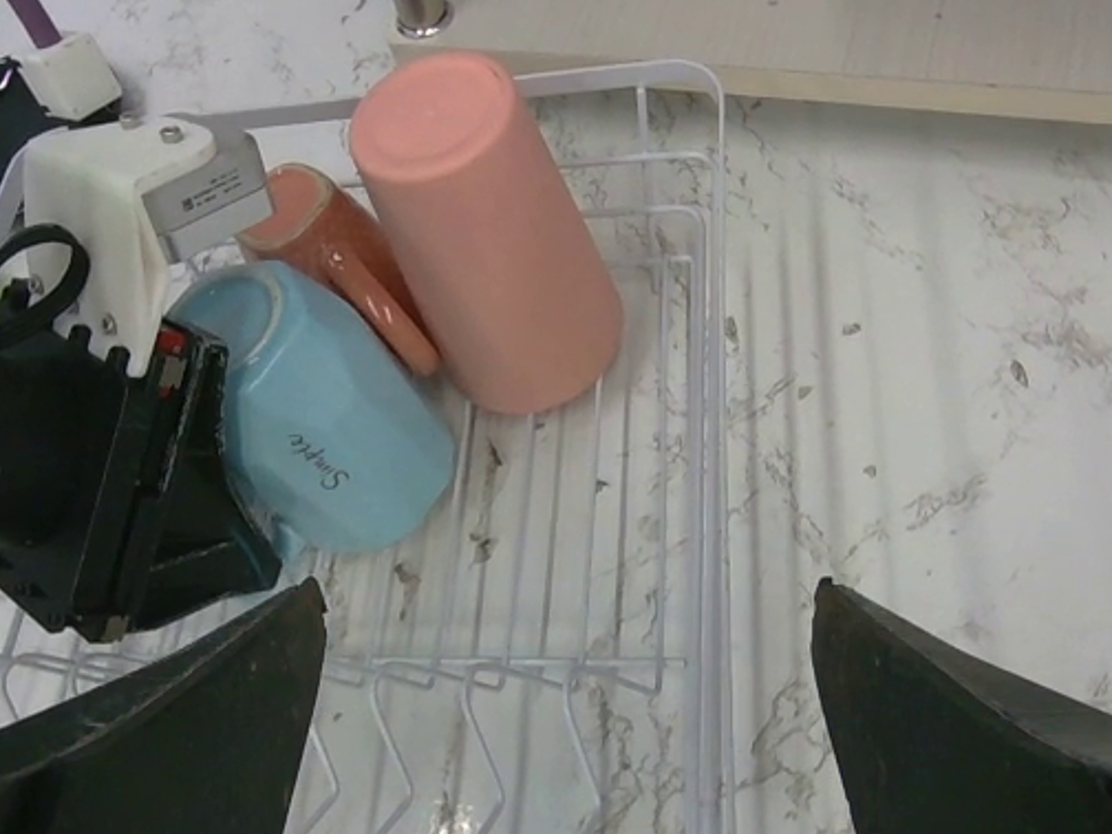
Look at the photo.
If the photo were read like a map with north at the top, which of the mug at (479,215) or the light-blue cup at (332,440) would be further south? the light-blue cup
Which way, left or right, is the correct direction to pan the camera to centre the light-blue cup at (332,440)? left
